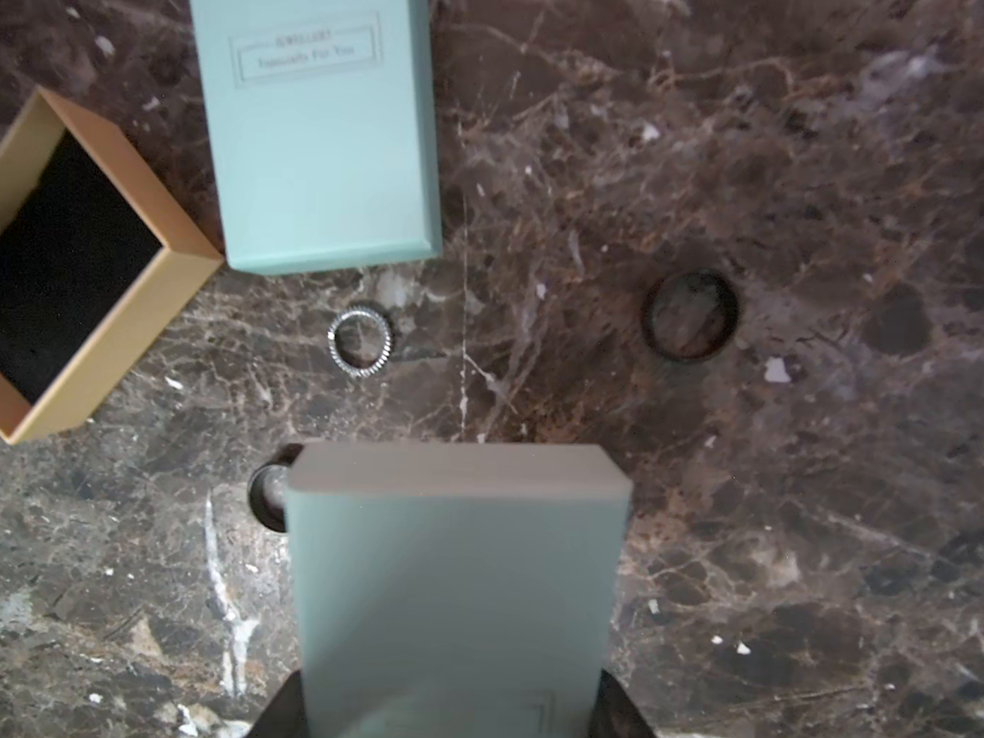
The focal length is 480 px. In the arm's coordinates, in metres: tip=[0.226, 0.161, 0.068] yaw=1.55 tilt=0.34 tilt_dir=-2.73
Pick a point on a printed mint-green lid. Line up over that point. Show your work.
Printed mint-green lid: at (325, 135)
Where the gripper would land: (447, 694)
Error right in the image ≈ -0.031 m
Error up in the image ≈ 0.107 m
Image right, in the arm's axes = (cos(yaw), sin(yaw)) = (cos(1.55), sin(1.55)) = (0.021, 1.000)
Image up, in the arm's axes = (-sin(yaw), cos(yaw)) = (-1.000, 0.021)
Move = error right × image right + error up × image up = -0.031 × (0.021, 1.000) + 0.107 × (-1.000, 0.021) = (-0.108, -0.029) m
Goal = tip + move = (0.226, 0.161) + (-0.108, -0.029) = (0.118, 0.132) m
Distance to move = √((-0.108)² + (-0.029)²) = 0.112 m
Lined up to begin with (within 0.02 m)? 0.112 ≥ 0.02, so no
